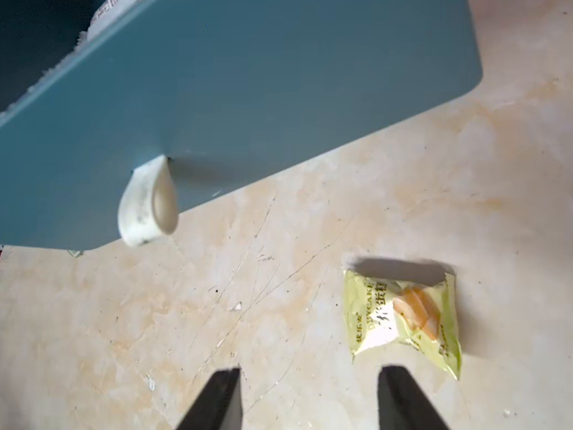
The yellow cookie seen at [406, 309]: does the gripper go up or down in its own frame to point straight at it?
Down.
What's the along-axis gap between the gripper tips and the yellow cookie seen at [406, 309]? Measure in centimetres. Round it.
10 centimeters.
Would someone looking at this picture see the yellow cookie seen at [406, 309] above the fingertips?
Yes.
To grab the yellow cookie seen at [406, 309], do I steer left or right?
Right.
